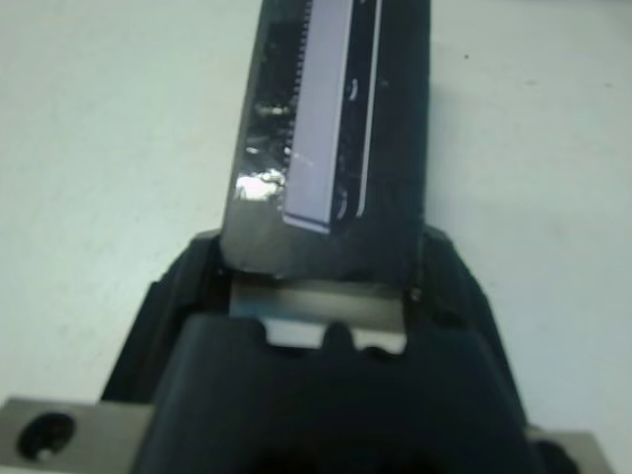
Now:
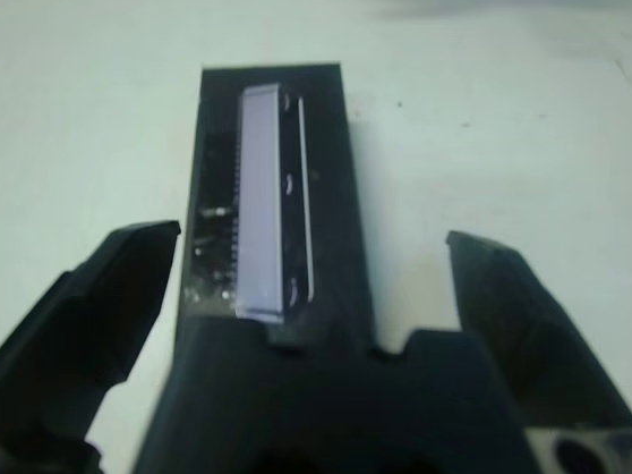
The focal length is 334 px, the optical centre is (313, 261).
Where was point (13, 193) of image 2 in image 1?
[61, 86]
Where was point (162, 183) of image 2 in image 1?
[220, 95]
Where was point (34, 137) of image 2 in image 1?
[91, 36]
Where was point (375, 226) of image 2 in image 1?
[445, 167]
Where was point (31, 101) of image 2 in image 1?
[91, 3]
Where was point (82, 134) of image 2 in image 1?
[140, 39]
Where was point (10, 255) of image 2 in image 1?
[51, 144]
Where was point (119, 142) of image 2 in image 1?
[179, 51]
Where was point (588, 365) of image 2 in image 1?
on the gripper
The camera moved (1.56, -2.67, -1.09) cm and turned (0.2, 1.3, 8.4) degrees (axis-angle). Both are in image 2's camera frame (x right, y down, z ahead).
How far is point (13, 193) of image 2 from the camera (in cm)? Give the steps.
Match in image 1: (61, 86)
Lens distortion: small
With the camera's turn undone = (61, 86) rotated by (-0.2, -1.3, -8.4) degrees = (26, 124)
Parallax in y = 124 - 193 = -69 px
Pixels from centre = 124 - 261 = -137 px
Depth = (focal length × move down - pixels from centre × move ahead) / parallax = (334 × (-2.67) - (-137) × (-1.09)) / (-69) = (-891.78 - 149.33) / (-69) = -1041.11 / (-69) = 15.1 cm
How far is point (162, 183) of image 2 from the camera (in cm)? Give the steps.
Match in image 1: (220, 95)
Lens distortion: small
With the camera's turn undone = (220, 95) rotated by (-0.2, -1.3, -8.4) degrees = (189, 111)
Parallax in y = 111 - 183 = -72 px
Pixels from centre = 111 - 261 = -150 px
Depth = (focal length × move down - pixels from centre × move ahead) / parallax = (334 × (-2.67) - (-150) × (-1.09)) / (-72) = (-891.78 - 163.5) / (-72) = -1055.28 / (-72) = 14.7 cm
